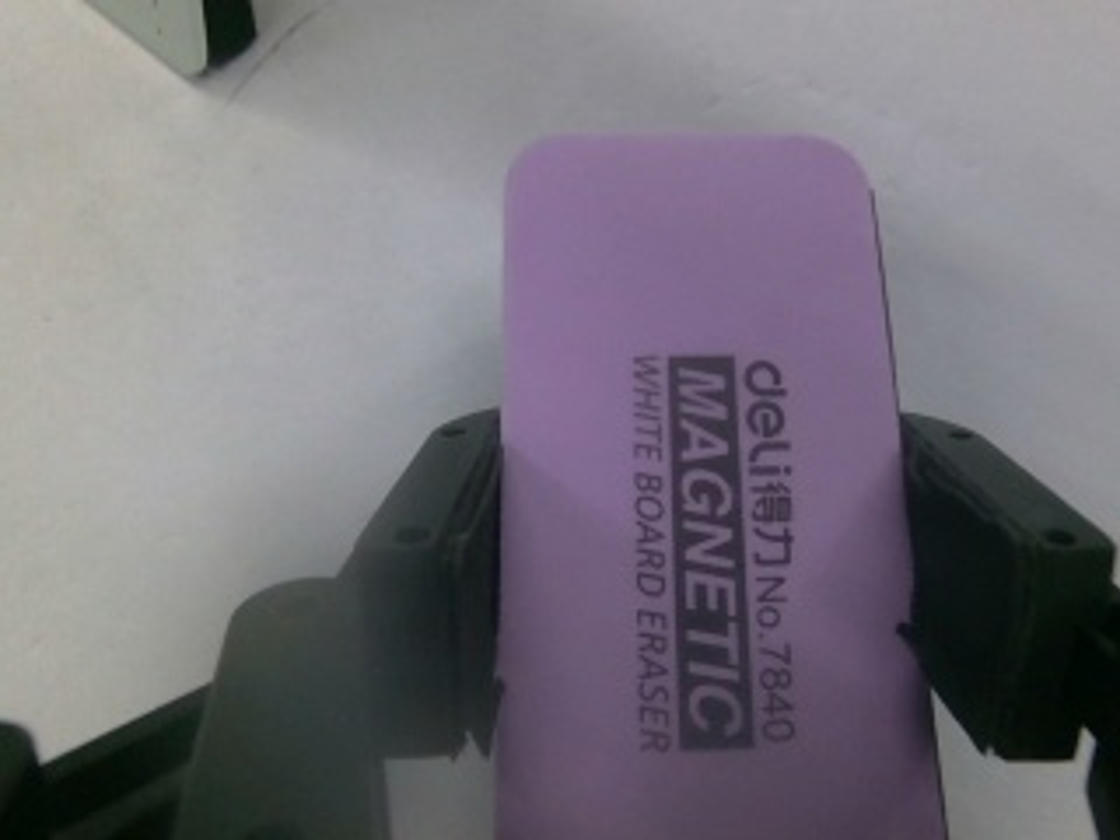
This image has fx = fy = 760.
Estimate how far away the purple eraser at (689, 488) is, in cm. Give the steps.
Real size ≈ 4.5 cm
Edge pixels: (505, 488), (901, 488)
Size in pixels = 901 - 505 = 396 px
Distance from the camera = focal length × real size / size in pixels = 760 × 4.5 / 396 = 8.6 cm
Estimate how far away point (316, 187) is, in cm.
14.4
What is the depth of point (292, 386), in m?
0.13
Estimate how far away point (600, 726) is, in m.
0.08
